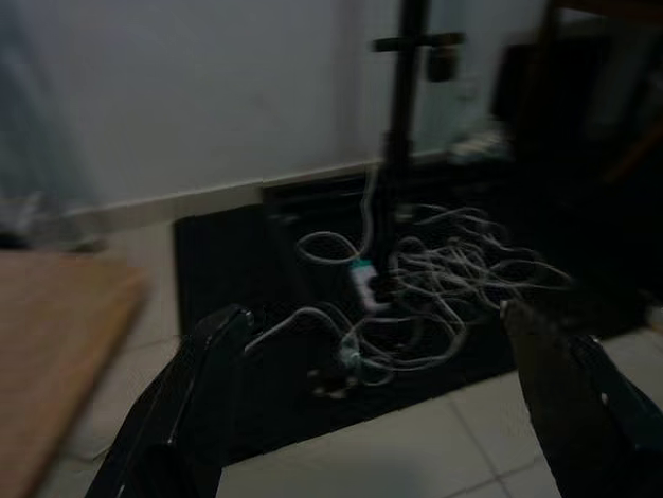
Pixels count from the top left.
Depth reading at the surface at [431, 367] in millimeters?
954 millimeters
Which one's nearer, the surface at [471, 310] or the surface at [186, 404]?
The surface at [186, 404]
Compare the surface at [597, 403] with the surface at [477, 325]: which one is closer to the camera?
The surface at [597, 403]
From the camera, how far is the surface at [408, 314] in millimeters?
1062 millimeters
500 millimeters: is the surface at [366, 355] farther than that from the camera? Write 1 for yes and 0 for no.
1
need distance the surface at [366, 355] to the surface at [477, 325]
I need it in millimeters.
287 millimeters
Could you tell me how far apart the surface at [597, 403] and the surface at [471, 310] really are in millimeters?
1060 millimeters
